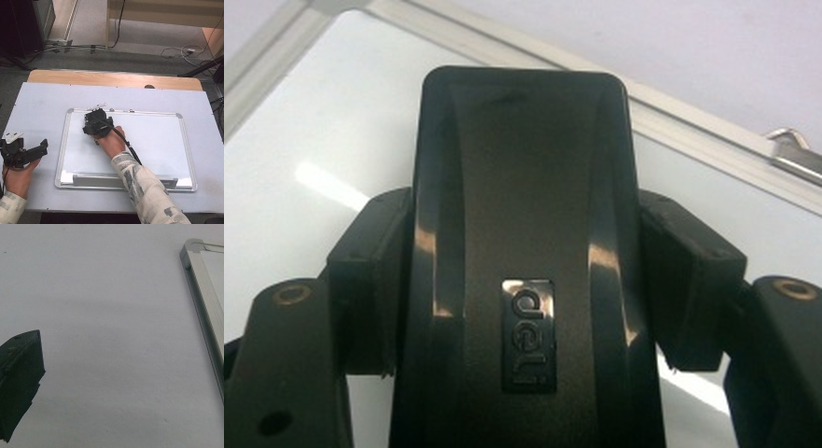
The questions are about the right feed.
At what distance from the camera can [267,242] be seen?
10.5 cm

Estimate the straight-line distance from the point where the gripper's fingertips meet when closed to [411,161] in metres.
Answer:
0.043

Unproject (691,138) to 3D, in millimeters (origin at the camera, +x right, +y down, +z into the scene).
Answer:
(53, -27, 134)

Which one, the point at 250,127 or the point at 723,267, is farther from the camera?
the point at 250,127

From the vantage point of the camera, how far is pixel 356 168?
0.116 metres

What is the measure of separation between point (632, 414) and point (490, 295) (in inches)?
1.26

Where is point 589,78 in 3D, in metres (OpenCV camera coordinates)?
(0.014, -0.032, 0.091)

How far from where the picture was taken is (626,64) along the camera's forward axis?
5.80 inches

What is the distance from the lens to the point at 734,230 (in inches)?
4.95

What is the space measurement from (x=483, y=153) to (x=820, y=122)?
0.131 meters

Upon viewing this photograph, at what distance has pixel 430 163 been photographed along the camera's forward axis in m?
0.082

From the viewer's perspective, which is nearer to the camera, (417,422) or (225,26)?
(417,422)

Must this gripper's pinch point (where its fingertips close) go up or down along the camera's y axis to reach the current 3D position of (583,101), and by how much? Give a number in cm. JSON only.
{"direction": "up", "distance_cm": 3.5}

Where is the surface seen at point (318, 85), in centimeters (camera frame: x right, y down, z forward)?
(-6.5, -4.4, 12.4)

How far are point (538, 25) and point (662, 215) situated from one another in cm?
9.9

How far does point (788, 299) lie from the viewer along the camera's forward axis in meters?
0.069

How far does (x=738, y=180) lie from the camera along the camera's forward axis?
13.2 cm

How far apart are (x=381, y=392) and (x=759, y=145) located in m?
0.131

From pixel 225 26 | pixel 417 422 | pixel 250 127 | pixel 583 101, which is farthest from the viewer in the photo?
pixel 225 26

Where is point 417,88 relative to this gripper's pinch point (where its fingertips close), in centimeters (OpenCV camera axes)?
(-3.3, -5.2, 1.5)

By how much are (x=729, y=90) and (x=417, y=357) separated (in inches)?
5.49

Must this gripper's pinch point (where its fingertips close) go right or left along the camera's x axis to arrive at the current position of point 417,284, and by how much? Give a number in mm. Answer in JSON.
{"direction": "left", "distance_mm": 19}

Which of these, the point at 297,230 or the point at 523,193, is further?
the point at 297,230

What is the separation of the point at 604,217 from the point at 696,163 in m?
0.065

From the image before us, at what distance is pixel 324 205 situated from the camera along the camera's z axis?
0.111 meters

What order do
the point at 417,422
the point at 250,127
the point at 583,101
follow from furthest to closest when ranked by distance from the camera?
1. the point at 250,127
2. the point at 583,101
3. the point at 417,422

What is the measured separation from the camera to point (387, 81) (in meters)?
0.127
